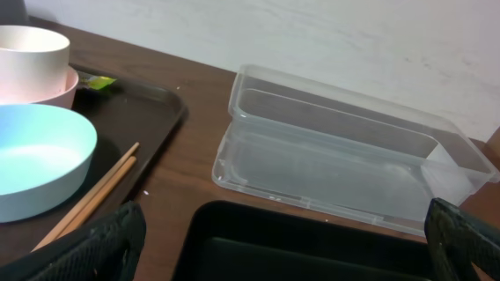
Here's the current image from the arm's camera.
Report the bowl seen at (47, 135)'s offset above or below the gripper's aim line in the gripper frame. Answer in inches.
2.5 down
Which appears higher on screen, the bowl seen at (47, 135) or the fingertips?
the bowl seen at (47, 135)
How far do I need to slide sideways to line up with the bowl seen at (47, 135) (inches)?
9.4 to the left
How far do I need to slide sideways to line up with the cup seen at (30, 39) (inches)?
11.1 to the left
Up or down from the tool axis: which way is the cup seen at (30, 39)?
up
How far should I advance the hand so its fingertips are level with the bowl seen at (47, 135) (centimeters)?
18.5
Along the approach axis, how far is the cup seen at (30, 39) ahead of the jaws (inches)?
10.0
